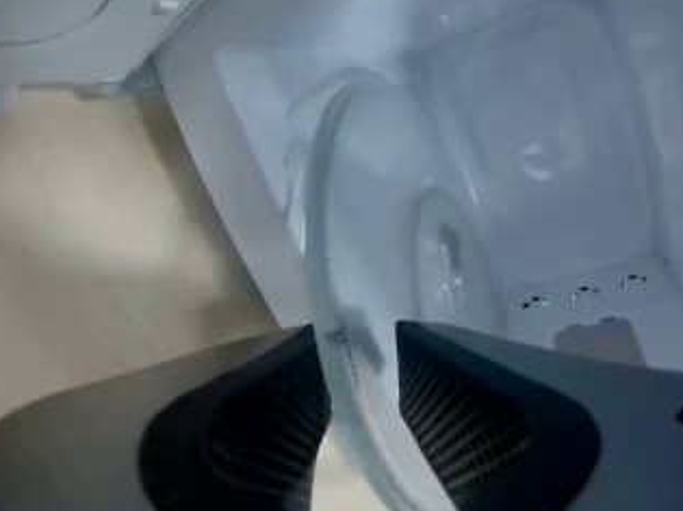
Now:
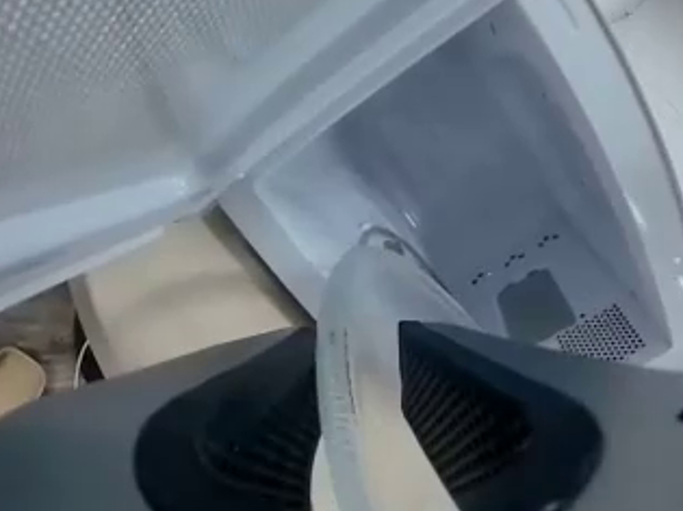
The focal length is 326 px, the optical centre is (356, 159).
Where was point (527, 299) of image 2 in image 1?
[595, 354]
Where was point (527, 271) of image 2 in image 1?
[602, 316]
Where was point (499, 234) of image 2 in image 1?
[574, 255]
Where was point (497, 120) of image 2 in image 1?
[620, 102]
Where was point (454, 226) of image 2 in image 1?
[520, 228]
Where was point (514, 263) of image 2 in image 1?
[585, 297]
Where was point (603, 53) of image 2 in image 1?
moved
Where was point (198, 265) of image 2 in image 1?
[100, 196]
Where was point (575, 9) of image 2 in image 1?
moved
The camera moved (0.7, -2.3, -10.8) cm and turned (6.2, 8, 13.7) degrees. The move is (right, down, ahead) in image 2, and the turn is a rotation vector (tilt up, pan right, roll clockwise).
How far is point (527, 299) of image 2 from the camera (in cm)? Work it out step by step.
Match in image 1: (595, 354)
Lens distortion: too large to triangulate
Depth by eye ≈ 32.6 cm
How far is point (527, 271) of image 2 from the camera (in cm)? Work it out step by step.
Match in image 1: (602, 316)
Lens distortion: too large to triangulate
Depth by eye ≈ 36.5 cm
